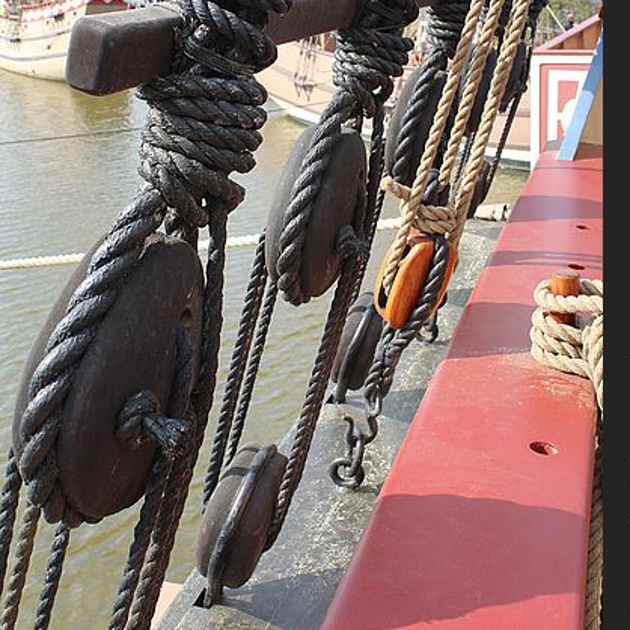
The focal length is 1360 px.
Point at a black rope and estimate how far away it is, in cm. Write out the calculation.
Pixel: (252, 371)
Opposite edges: (228, 461), (273, 284)
Size in the image = √((273 − 228)² + (461 − 284)²) = 183 px
Real size ≈ 24.4 cm
Depth = focal length × real size / size in the image = 1360 × 24.4 / 183 = 181.3 cm
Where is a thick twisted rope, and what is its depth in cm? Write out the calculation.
Pixel: (237, 366)
Opposite edges: (207, 499), (264, 237)
Size in the image = √((264 − 207)² + (499 − 237)²) = 268 px
Real size ≈ 32.8 cm
Depth = focal length × real size / size in the image = 1360 × 32.8 / 268 = 166.4 cm
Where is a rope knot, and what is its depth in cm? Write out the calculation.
Pixel: (568, 336)
Opposite edges: (547, 279), (600, 409)
Size in the image = √((600 − 547)² + (409 − 279)²) = 140 px
Real size ≈ 18.1 cm
Depth = focal length × real size / size in the image = 1360 × 18.1 / 140 = 175.8 cm
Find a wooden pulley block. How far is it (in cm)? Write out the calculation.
Pixel: (121, 374)
Opposite edges: (73, 507), (172, 238)
Size in the image = √((172 − 73)² + (507 − 238)²) = 287 px
Real size ≈ 26.3 cm
Depth = focal length × real size / size in the image = 1360 × 26.3 / 287 = 124.6 cm
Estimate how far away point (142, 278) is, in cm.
125.9
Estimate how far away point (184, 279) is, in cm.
129.1
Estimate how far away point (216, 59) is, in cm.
127.9
